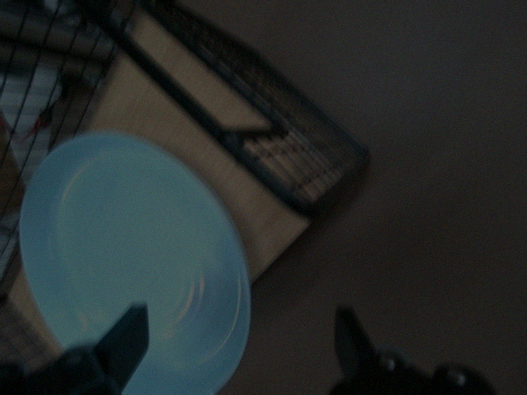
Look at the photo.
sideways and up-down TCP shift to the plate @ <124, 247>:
88 mm to the left, then 18 mm up
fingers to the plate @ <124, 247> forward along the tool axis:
62 mm
